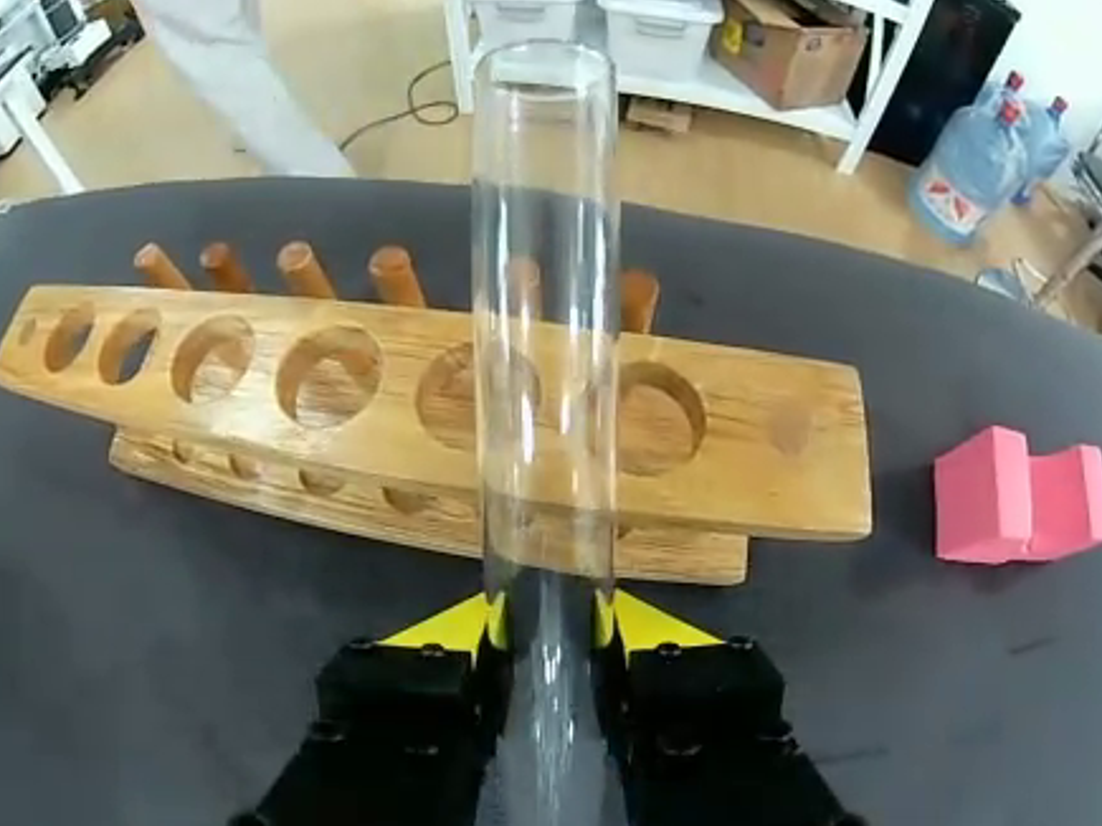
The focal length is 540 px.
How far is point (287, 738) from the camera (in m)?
0.134
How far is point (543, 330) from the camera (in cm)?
8.3
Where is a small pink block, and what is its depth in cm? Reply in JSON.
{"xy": [986, 485], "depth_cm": 14.4}
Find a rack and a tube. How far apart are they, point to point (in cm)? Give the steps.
Rack: pixel (844, 127), depth ≈ 121.8 cm
Tube: pixel (545, 92), depth ≈ 8.0 cm
Difference across the image ≈ 106.4 cm
Depth difference = 121.8 - 8.0 = 113.8 cm
Total distance = √(difference across the image² + depth difference²) = √(106.4² + 113.8²) = 155.8 cm
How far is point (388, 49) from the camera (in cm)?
159.8
